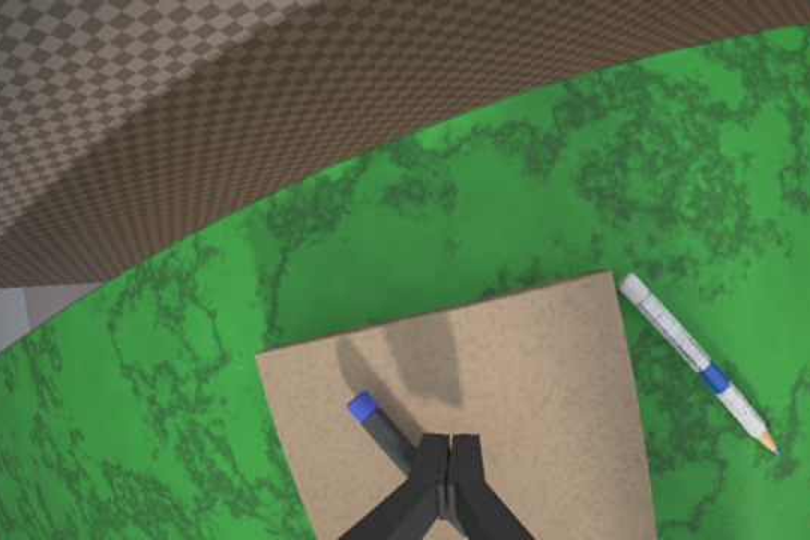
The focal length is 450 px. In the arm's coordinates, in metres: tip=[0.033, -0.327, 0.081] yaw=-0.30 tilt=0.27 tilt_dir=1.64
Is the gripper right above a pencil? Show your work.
Pencil: pixel (695, 357)
Spot straight below the gripper: (456, 439)
Offset right in the image ≈ 0.093 m
Offset up in the image ≈ 0.027 m
Image right, in the arm's axes = (cos(yaw), sin(yaw)) = (cos(-0.30), sin(-0.30)) = (0.955, -0.296)
Image up, in the arm's axes = (-sin(yaw), cos(yaw)) = (0.296, 0.955)
Move = offset right * image right + offset up * image up = 0.093 * (0.955, -0.296) + 0.027 * (0.296, 0.955) = (0.097, -0.002) m
New position = tip + move = (0.033, -0.327) + (0.097, -0.002) = (0.130, -0.329) m
Distance to move = sqrt(0.097^2 + (-0.002)^2) = 0.097 m
Lined up (within 0.02 m)? 0.097 >= 0.02, so no
